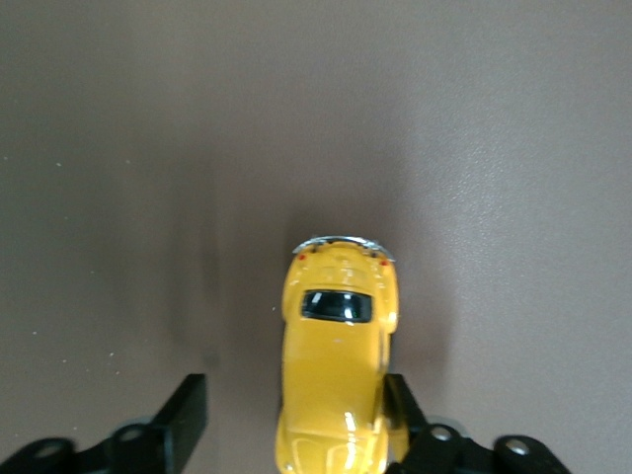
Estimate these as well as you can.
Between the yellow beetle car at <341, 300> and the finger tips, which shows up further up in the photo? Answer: the yellow beetle car at <341, 300>
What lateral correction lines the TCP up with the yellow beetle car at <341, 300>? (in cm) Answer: 1.8 centimetres right
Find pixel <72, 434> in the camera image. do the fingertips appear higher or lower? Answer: higher
